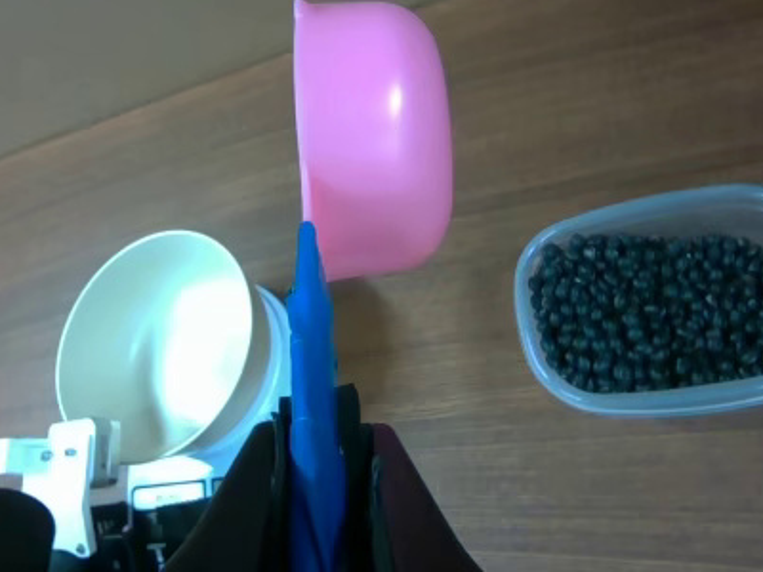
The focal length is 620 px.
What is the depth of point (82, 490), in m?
0.362
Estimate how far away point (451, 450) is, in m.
0.420
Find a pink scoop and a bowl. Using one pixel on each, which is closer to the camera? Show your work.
Pink scoop: at (374, 136), depth ≈ 11.9 cm
Bowl: at (756, 212), depth ≈ 34.6 cm
Compare the depths: 11.9 < 34.6
Answer: pink scoop
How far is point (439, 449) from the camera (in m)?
0.424
